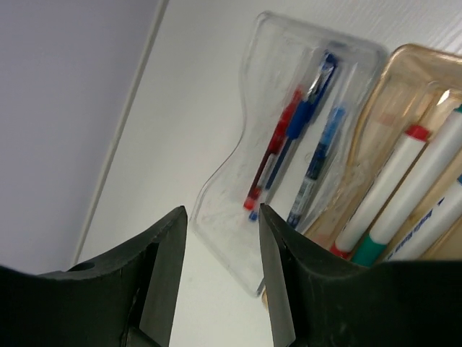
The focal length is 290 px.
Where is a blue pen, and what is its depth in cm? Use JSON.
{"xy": [305, 110], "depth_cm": 21.3}
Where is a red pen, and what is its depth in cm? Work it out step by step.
Position in the image: (278, 137)
Endpoints: (248, 209), (299, 88)
Size in pixels = √((299 − 248)² + (209 − 88)²) = 131 px
Physical size ≈ 11.5 cm
Depth = focal length × physical size / size in pixels = 290 × 11.5 / 131 = 25.5 cm
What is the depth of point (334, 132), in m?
0.199
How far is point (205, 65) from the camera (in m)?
0.306
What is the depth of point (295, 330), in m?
0.068
